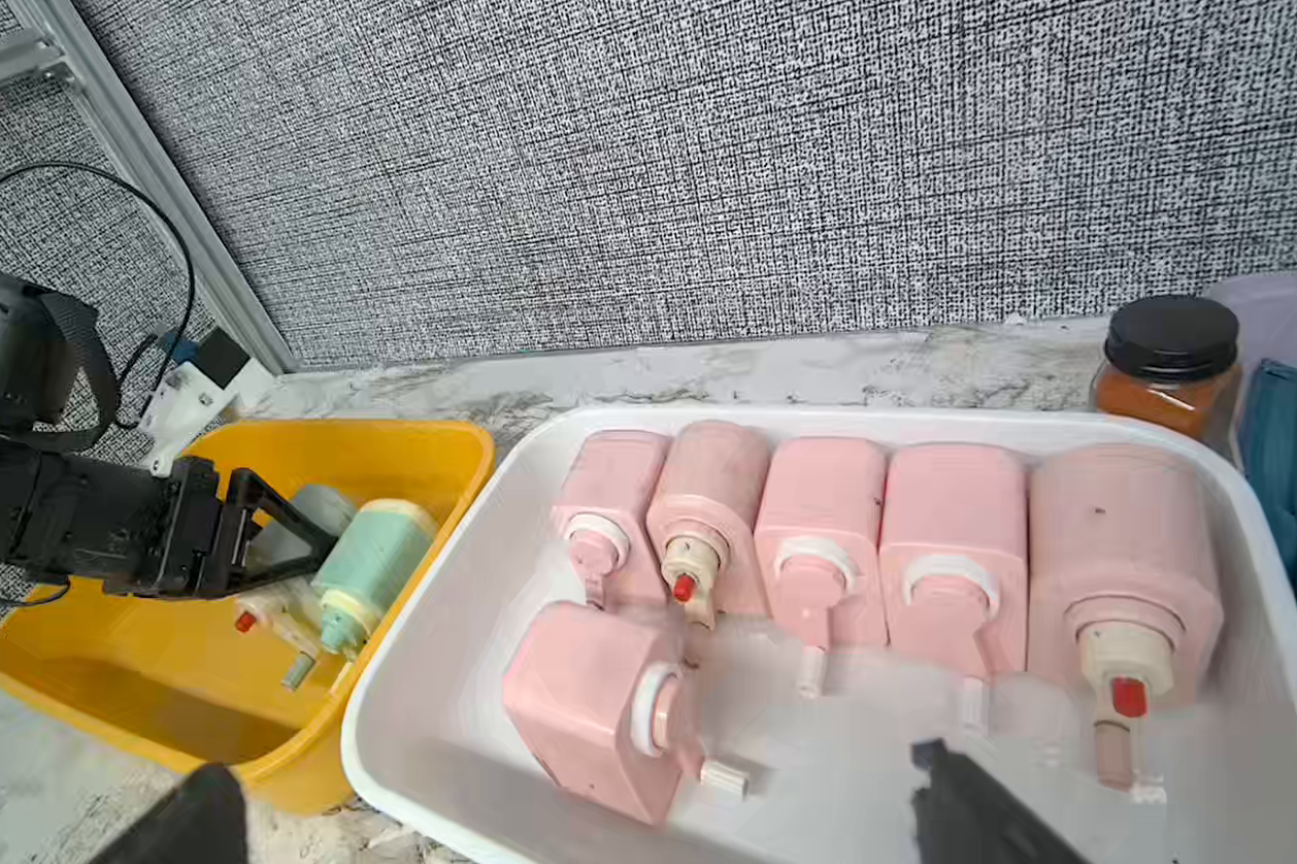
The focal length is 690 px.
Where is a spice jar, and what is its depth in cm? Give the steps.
Pixel: (1169, 377)
Edges: (1155, 423), (1191, 296)
Apparent size = √((1191 − 1155)² + (423 − 296)²) = 132 px
Real size ≈ 5.4 cm
Depth = focal length × real size / apparent size = 690 × 5.4 / 132 = 28.2 cm
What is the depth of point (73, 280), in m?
0.771
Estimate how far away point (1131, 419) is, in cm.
30.6
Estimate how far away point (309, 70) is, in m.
0.677
